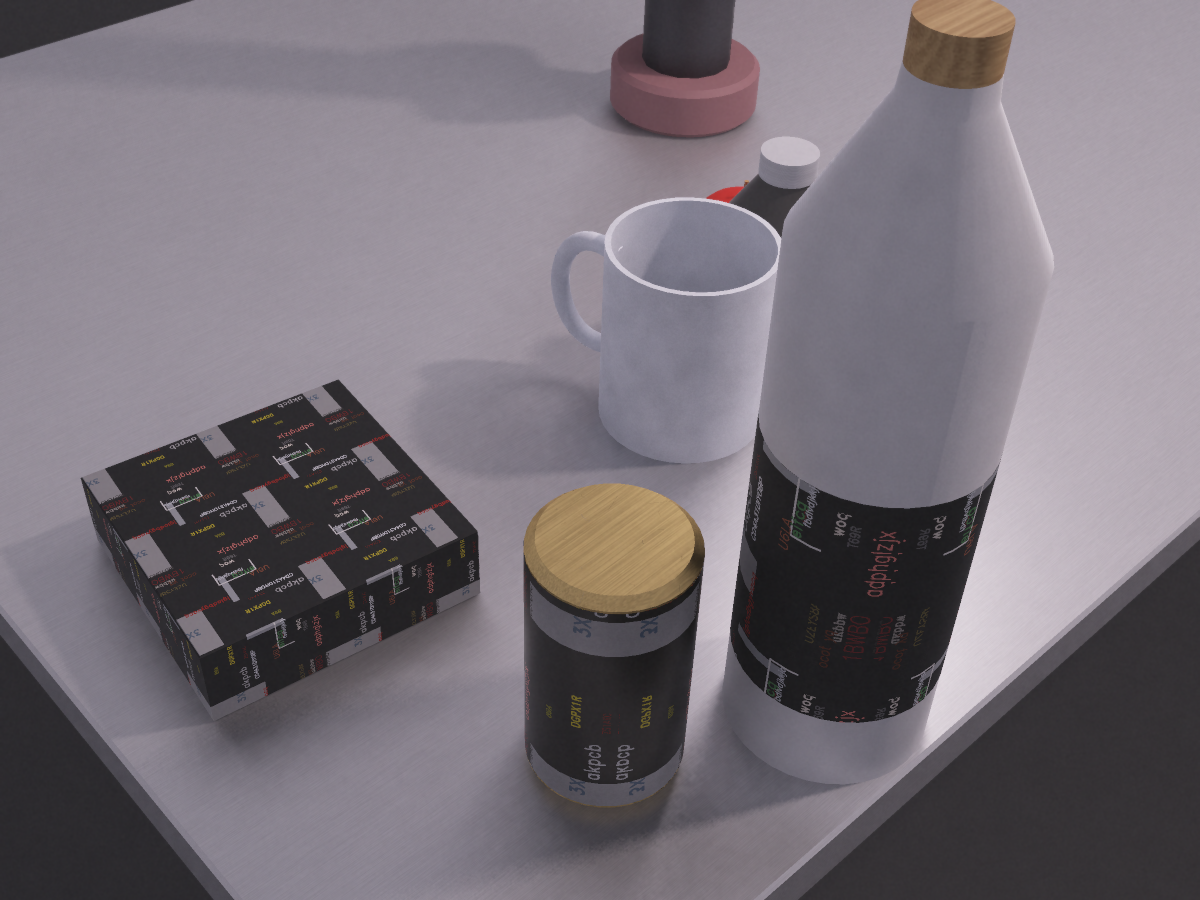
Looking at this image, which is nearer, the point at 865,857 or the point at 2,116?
the point at 2,116

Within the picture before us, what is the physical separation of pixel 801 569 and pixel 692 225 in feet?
0.898

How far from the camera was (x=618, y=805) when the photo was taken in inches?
22.68

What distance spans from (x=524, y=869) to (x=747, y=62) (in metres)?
0.637

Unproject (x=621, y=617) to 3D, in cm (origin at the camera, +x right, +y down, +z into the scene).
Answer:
(0.7, 5.8, 50.3)

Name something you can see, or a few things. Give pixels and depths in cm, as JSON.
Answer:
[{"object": "mug", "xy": [676, 339], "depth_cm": 69.0}, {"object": "box", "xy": [281, 543], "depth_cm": 63.0}]

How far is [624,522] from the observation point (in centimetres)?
53.0

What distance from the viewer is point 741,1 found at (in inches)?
45.99

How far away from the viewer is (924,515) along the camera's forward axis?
495mm

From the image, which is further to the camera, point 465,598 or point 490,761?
point 465,598

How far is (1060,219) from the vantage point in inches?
36.62

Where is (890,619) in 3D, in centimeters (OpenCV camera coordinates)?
(10.6, 6.2, 52.8)

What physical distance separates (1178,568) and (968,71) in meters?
1.760

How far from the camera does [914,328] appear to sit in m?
0.443

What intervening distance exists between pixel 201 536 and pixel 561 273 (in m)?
0.236

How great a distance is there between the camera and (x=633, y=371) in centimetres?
71.4

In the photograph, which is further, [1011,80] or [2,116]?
[1011,80]

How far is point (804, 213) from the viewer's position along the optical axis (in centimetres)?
46.6
